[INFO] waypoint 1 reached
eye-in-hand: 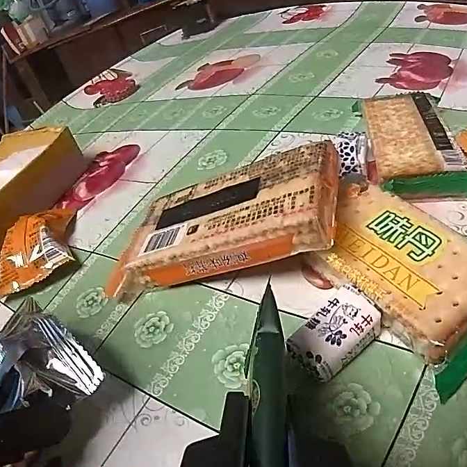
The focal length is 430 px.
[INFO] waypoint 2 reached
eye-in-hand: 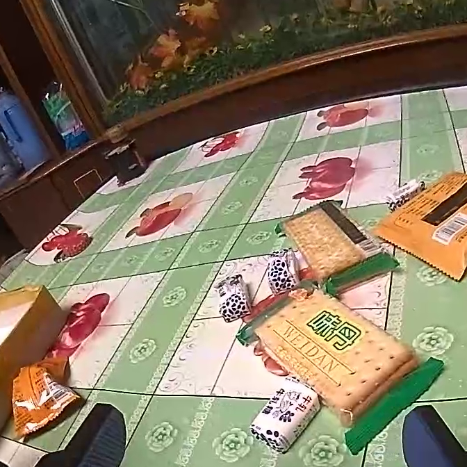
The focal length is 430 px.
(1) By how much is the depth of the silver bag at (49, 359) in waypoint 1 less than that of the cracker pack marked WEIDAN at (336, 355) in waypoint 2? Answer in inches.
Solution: 2.4
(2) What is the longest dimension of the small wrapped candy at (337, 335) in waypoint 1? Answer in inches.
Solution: 1.4
